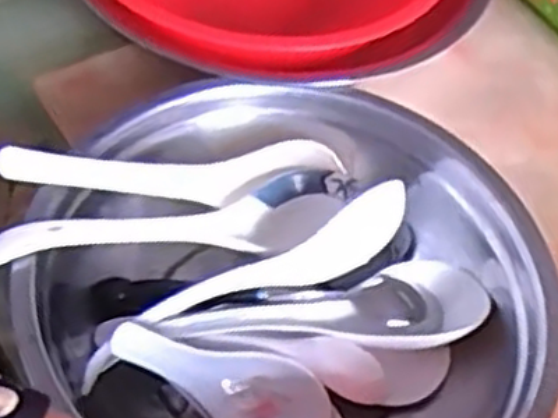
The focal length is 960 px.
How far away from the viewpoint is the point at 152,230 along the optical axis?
19.34 inches

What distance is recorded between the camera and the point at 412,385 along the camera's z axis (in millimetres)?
501

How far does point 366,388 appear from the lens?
48.9 centimetres

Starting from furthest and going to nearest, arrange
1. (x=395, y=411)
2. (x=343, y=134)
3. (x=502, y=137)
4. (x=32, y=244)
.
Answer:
(x=502, y=137) → (x=343, y=134) → (x=395, y=411) → (x=32, y=244)

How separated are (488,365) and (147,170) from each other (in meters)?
0.207

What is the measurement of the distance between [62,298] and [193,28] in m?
0.175

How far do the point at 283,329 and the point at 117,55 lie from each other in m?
0.248

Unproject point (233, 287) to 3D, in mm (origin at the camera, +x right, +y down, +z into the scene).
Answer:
(-24, 41, 498)

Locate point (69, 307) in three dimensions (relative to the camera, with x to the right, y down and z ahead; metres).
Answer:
(-0.117, 0.055, 0.526)

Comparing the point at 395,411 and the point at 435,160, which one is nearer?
the point at 395,411

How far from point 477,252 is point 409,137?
8.5cm

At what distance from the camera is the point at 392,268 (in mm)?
536

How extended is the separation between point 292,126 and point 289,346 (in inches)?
5.40

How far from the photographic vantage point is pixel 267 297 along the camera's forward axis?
1.677ft

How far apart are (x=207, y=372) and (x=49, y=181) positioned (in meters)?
0.127

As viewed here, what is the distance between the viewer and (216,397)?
1.552ft

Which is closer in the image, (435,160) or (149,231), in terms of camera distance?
(149,231)

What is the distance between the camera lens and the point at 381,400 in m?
0.494

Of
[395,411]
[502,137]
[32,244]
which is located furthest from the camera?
[502,137]

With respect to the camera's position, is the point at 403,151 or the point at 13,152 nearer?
the point at 13,152

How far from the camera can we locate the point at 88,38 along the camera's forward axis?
64.4 centimetres

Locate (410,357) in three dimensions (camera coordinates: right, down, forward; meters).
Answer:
(0.068, 0.077, 0.505)

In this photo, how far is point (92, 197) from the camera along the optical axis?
0.496 meters
